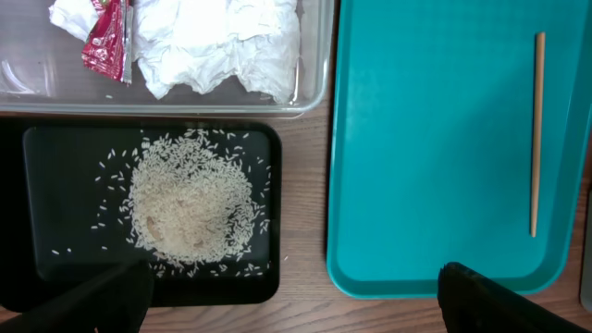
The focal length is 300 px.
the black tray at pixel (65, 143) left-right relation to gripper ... left
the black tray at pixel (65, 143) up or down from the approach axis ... down
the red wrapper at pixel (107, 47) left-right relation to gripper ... left
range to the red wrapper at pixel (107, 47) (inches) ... 9.9
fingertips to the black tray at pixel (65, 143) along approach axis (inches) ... 8.3
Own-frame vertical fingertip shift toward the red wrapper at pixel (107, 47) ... up
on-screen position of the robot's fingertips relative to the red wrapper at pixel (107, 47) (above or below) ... below
